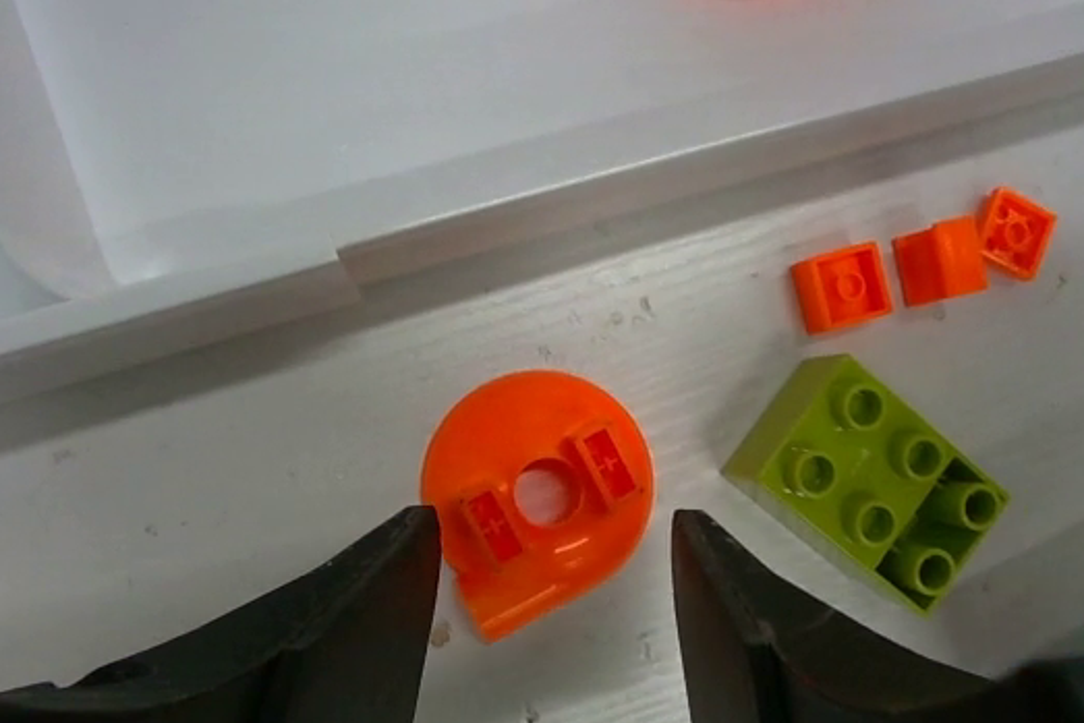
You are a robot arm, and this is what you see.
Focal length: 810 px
(1) If you trim the photo inward from its right edge, which gets cut off first, the lime green brick at (x=838, y=458) or the translucent orange round lego at (x=554, y=425)?
Solution: The lime green brick.
(2) Would lifting the white tray at (x=204, y=114) straight up in the picture leave it on the right side of the image?
Solution: No.
(3) As a shutter curtain closes across the frame starting from the left, which is hidden last, the lime green brick at (x=838, y=458) or the translucent orange round lego at (x=554, y=425)?
Solution: The lime green brick.
